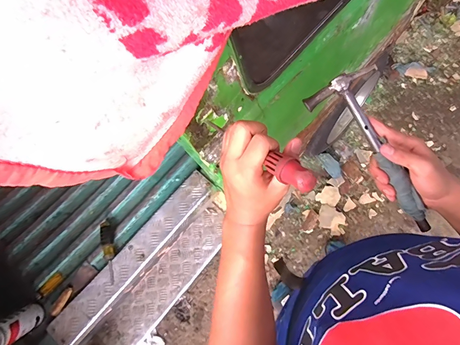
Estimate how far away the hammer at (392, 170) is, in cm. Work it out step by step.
Opposite edges: (366, 68), (424, 232)
Actual size across the view: about 23.7 cm
Size in pixels = sqrt((424 - 366)^2 + (232 - 68)^2) = 174 px
Focal length: about 320 px
Depth = focal length * actual size / size in pixels = 320 * 23.7 / 174 = 43.6 cm
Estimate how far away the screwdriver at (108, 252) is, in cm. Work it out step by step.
Opposite edges: (107, 218), (111, 284)
Actual size across the view: about 19.5 cm
Size in pixels = sqrt((111 - 107)^2 + (284 - 218)^2) = 66 px
Depth = focal length * actual size / size in pixels = 320 * 19.5 / 66 = 94.5 cm
